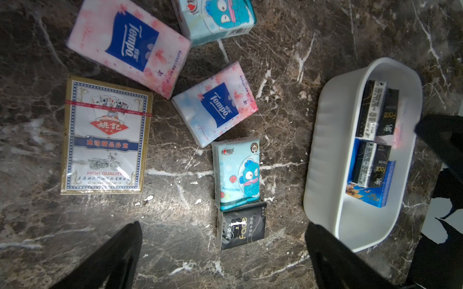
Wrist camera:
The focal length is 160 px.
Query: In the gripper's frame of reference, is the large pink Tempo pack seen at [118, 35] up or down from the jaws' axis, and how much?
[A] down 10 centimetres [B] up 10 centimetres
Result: B
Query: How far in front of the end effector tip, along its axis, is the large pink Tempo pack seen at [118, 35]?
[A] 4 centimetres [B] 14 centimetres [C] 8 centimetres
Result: C
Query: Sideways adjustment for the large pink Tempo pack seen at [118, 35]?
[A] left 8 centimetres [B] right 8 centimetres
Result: A
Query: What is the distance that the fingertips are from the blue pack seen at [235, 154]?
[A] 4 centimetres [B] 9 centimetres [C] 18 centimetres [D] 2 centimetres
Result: B
